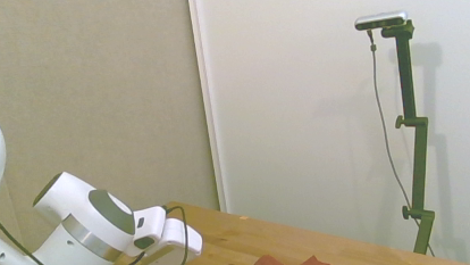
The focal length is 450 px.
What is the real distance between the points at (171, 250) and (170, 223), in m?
0.048
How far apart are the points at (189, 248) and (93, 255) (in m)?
0.181
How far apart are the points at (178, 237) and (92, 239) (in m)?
0.160
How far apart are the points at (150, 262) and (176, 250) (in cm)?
5.7
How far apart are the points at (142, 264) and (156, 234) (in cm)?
10.4
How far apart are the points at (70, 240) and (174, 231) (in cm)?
17.6
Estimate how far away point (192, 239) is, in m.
0.741
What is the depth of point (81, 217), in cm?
60.8
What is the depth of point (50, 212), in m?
0.658
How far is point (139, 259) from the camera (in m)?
0.746
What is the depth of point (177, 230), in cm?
73.1
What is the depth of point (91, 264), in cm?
60.1
